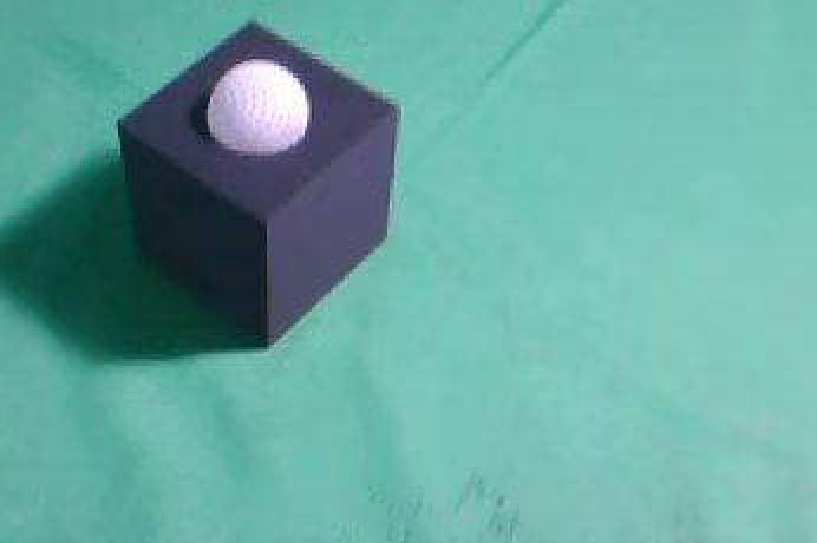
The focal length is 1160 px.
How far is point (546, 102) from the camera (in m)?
0.575
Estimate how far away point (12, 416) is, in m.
0.466
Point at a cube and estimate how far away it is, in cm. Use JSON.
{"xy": [260, 194], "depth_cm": 43.2}
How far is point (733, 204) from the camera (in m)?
0.533
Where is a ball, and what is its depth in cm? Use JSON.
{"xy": [256, 109], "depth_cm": 44.2}
